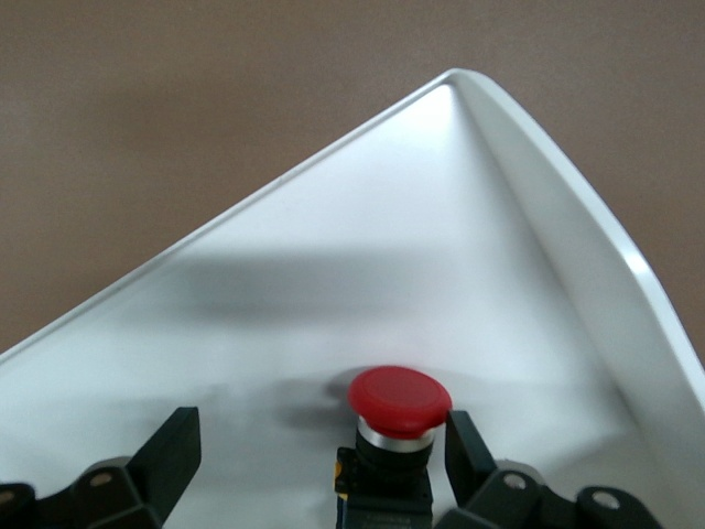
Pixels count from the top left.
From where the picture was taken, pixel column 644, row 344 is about 5 in away.
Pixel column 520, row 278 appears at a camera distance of 7 in.
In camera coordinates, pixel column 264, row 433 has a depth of 8 in.
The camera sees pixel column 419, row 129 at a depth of 6 in.
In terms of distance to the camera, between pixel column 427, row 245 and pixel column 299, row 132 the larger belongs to pixel column 299, row 132.
